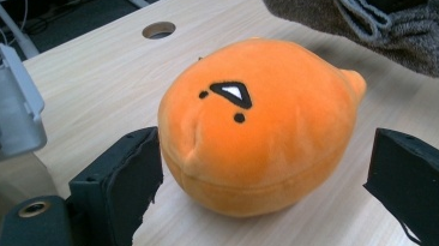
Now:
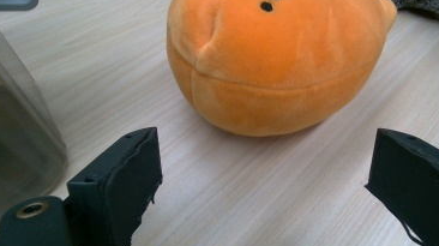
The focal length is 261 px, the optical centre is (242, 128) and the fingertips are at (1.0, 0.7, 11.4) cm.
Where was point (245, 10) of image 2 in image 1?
[220, 124]
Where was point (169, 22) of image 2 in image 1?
[159, 126]
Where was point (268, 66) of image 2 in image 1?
[244, 171]
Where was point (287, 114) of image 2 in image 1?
[267, 203]
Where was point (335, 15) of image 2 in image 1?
[302, 113]
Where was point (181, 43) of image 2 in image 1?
[170, 149]
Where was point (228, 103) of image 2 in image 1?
[214, 199]
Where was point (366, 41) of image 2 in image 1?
[334, 129]
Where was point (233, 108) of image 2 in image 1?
[219, 202]
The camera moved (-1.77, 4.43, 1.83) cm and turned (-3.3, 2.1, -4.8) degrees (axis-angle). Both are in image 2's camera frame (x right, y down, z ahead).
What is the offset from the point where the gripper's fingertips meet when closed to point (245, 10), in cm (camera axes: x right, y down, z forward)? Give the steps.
Match in image 1: (220, 124)
Lens distortion: small
Without the rotation = (220, 124) rotated by (3.3, -2.1, 4.8) degrees = (211, 107)
Disparity in y = 107 - 10 = 97 px
Pixels from centre = 107 - 128 = -21 px
Depth = (focal length * move down - pixels from centre * move ahead) / disparity = (261 * 4.43 - (-21) * 1.83) / 97 = (1156.23 - (-38.43)) / 97 = 1194.66 / 97 = 12.3 cm
Right of the camera = (x - centre x) * depth / focal length = (245 - 242) * 12.3 / 261 = 0.1 cm
Down from the camera = (y - centre y) * depth / focal length = (10 - 128) * 12.3 / 261 = -5.6 cm
From the fingertips = (right, down, depth) - fingertips = (0.1, -5.6, 12.3) - (1.0, 0.7, 11.4) = (-0.9, -6.3, 0.9) cm
Would closing now pinch that exact spot? no
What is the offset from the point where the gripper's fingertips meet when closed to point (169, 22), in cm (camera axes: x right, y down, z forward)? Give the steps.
Match in image 1: (159, 126)
Lens distortion: small
Without the rotation = (159, 126) rotated by (3.3, -2.1, 4.8) degrees = (149, 103)
Disparity in y = 103 - 22 = 81 px
Pixels from centre = 103 - 128 = -25 px
Depth = (focal length * move down - pixels from centre * move ahead) / disparity = (261 * 4.43 - (-25) * 1.83) / 81 = (1156.23 - (-45.75)) / 81 = 1201.98 / 81 = 14.8 cm
Right of the camera = (x - centre x) * depth / focal length = (169 - 242) * 14.8 / 261 = -4.1 cm
Down from the camera = (y - centre y) * depth / focal length = (22 - 128) * 14.8 / 261 = -6.0 cm
From the fingertips = (right, down, depth) - fingertips = (-4.1, -6.0, 14.8) - (1.0, 0.7, 11.4) = (-5.1, -6.7, 3.4) cm
Would closing now pinch that exact spot? no
